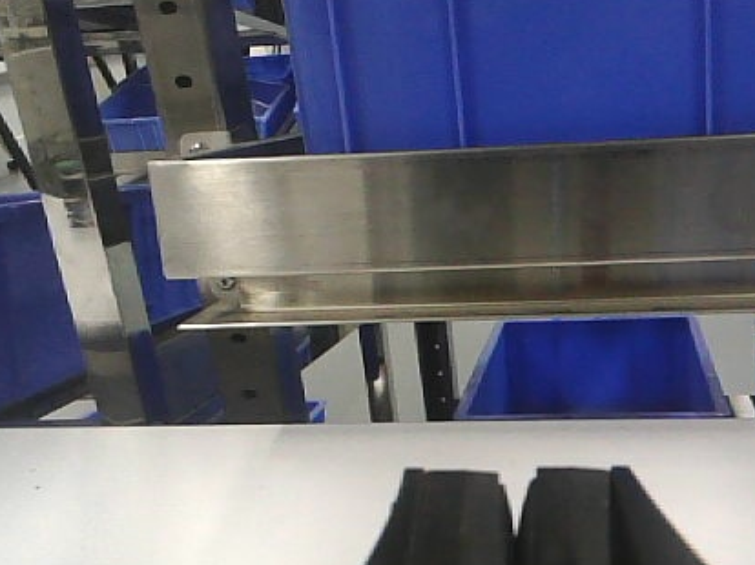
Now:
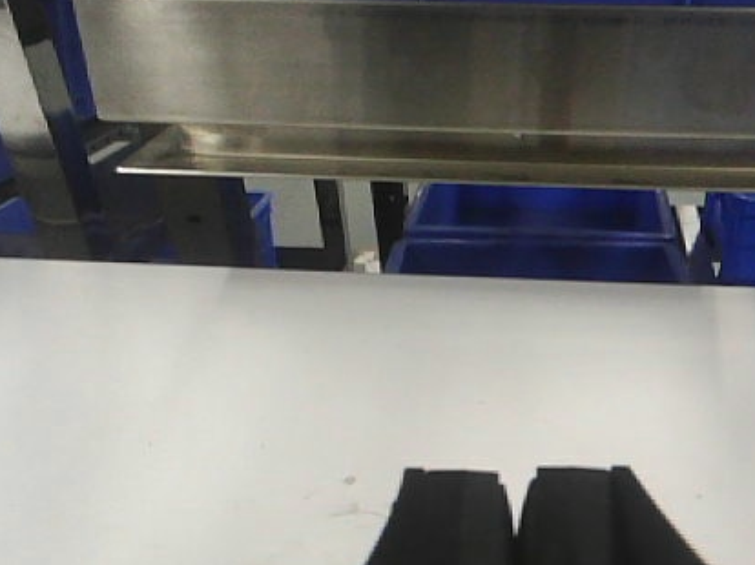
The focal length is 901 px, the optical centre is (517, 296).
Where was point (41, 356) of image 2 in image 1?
[93, 510]
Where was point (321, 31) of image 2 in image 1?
[370, 182]
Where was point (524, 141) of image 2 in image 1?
[565, 275]
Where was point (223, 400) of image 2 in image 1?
[270, 541]
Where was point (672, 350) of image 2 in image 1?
[729, 476]
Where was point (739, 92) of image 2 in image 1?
out of view
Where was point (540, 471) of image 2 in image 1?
on the gripper
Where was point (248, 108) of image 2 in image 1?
[303, 259]
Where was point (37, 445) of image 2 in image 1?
out of view
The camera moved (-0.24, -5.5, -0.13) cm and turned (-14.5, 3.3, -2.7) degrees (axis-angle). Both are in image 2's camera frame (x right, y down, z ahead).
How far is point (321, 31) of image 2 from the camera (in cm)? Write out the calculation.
In image 1: (370, 182)
Lens distortion: small
Corrected for the turn = (370, 182) rotated by (14.5, -3.3, 2.7) degrees = (315, -74)
Disparity in y = -74 - 31 = -105 px
Pixels from centre = -74 - 296 = -370 px
Depth = (focal length * move down - pixels from centre * move ahead) / disparity = (901 * (-5.5) - (-370) * (-0.13)) / (-105) = (-4955.5 - 48.1) / (-105) = -5003.6 / (-105) = 47.7 cm
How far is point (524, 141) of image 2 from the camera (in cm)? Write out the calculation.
In image 1: (565, 275)
Lens distortion: small
Corrected for the turn = (565, 275) rotated by (14.5, -3.3, 2.7) degrees = (520, 42)
Disparity in y = 42 - 141 = -99 px
Pixels from centre = 42 - 296 = -254 px
Depth = (focal length * move down - pixels from centre * move ahead) / disparity = (901 * (-5.5) - (-254) * (-0.13)) / (-99) = (-4955.5 - 33.02) / (-99) = -4988.52 / (-99) = 50.4 cm
